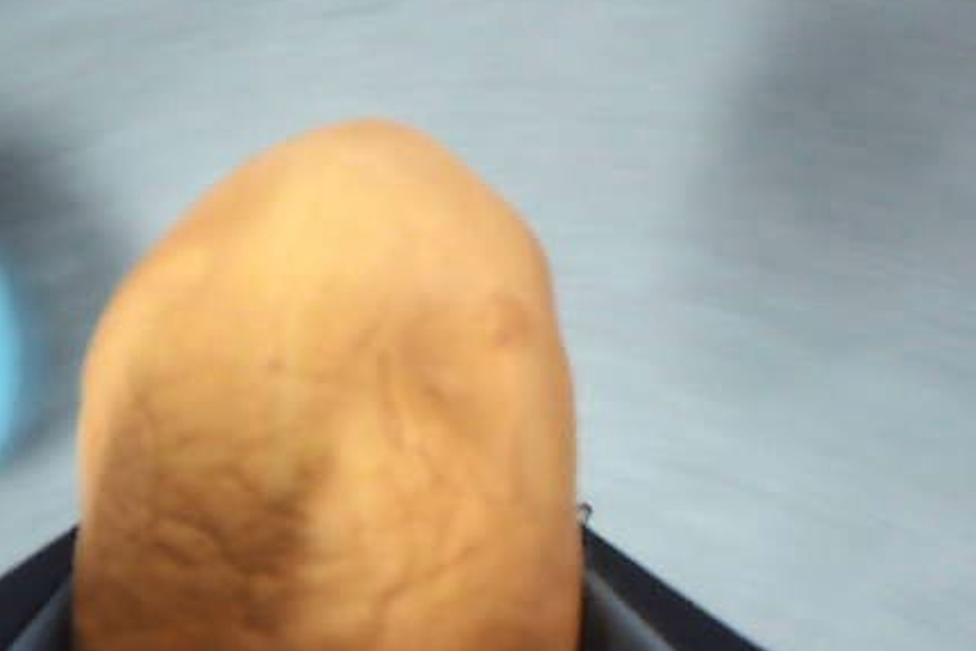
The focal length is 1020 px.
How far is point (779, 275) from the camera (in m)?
0.31
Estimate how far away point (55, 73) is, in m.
0.36
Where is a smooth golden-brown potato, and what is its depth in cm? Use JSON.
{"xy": [330, 552], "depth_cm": 8.5}
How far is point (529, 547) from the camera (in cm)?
9.3
